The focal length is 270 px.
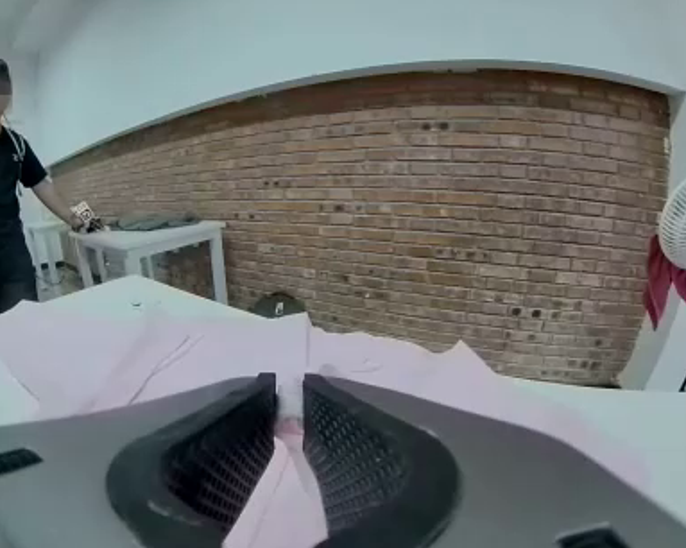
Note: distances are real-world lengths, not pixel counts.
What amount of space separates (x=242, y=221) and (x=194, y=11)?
1.301 meters

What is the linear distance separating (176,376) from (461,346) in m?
0.317

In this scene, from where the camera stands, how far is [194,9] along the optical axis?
37.74 inches

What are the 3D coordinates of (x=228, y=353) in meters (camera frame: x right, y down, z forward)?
(-0.133, 0.098, 0.299)

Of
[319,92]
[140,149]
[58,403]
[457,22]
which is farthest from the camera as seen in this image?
[140,149]

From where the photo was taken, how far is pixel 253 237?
1.452 meters

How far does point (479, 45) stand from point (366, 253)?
3.238 feet

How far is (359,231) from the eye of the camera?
127.1 cm

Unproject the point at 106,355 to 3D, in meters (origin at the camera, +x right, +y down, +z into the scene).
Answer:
(-0.291, 0.113, 0.258)

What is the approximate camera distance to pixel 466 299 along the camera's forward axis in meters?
1.225

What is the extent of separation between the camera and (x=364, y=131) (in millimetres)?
1119

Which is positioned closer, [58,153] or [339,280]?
[339,280]

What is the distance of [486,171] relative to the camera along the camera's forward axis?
1.036 metres

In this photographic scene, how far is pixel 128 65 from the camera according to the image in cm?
119.0

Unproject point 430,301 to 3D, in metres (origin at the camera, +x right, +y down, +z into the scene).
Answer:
(0.410, 0.131, 1.277)

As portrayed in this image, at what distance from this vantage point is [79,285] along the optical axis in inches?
79.61

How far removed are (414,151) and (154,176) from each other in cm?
171.8

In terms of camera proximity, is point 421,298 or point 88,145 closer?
point 421,298

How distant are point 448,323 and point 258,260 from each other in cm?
104.5

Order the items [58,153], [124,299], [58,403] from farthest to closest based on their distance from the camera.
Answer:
1. [58,153]
2. [124,299]
3. [58,403]

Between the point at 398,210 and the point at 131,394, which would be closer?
the point at 131,394

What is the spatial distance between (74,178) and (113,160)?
102.9cm

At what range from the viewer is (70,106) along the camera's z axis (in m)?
1.504
